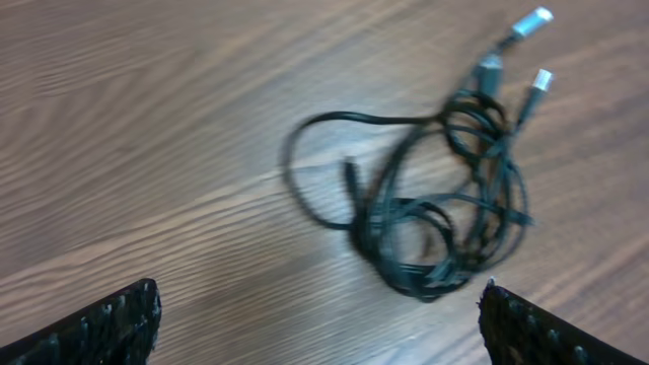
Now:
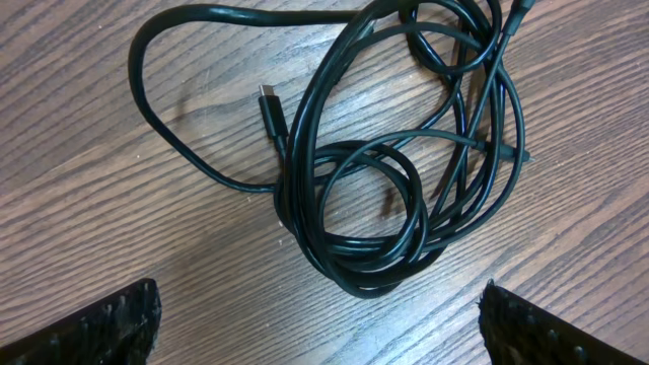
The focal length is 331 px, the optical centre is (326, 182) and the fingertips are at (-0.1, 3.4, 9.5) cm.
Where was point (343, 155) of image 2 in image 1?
[399, 208]
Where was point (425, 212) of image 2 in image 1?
[458, 250]
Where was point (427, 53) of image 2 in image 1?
[460, 144]
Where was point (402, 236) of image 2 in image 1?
[443, 266]
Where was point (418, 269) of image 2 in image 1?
[452, 290]
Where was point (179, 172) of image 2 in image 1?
[280, 210]
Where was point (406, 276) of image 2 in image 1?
[446, 292]
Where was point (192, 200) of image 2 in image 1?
[285, 231]
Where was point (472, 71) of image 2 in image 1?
[490, 159]
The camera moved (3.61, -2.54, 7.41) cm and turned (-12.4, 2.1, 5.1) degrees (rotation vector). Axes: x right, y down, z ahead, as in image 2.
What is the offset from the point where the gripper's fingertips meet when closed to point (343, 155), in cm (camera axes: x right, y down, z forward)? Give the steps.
Match in image 1: (399, 208)
Lens distortion: small
Without the rotation = (399, 208) rotated by (12.4, -2.1, -5.1) degrees = (386, 130)
Disparity in x = 386 - 343 = 43 px
Pixels from centre = 386 - 326 = 60 px
Depth = (focal length * move right - pixels from centre * move ahead) / disparity = (331 * 3.61 - 60 * 7.41) / 43 = (1194.91 - 444.6) / 43 = 750.31 / 43 = 17.4 cm
Right of the camera = (x - centre x) * depth / focal length = (343 - 326) * 17.4 / 331 = 0.9 cm
Down from the camera = (y - centre y) * depth / focal length = (155 - 182) * 17.4 / 331 = -1.4 cm
Offset = (right, down, depth) - fingertips = (0.9, -1.4, 17.4) - (-0.1, 3.4, 9.5) = (1.0, -4.8, 7.9) cm
If I closed now, would that point be between the fingertips? no
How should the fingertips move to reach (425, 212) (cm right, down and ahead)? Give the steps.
Match in image 1: (458, 250)
Lens distortion: small
Without the rotation = (458, 250) rotated by (12.4, -2.1, -5.1) degrees = (444, 166)
Disparity in y = 166 - 212 = -46 px
Pixels from centre = 166 - 182 = -16 px
Depth = (focal length * move down - pixels from centre * move ahead) / disparity = (331 * (-2.54) - (-16) * 7.41) / (-46) = (-840.74 - (-118.56)) / (-46) = -722.18 / (-46) = 15.7 cm
Right of the camera = (x - centre x) * depth / focal length = (425 - 326) * 15.7 / 331 = 4.7 cm
Down from the camera = (y - centre y) * depth / focal length = (212 - 182) * 15.7 / 331 = 1.4 cm
Offset = (right, down, depth) - fingertips = (4.7, 1.4, 15.7) - (-0.1, 3.4, 9.5) = (4.8, -2.0, 6.2) cm
If I closed now, would that point be between the fingertips? no
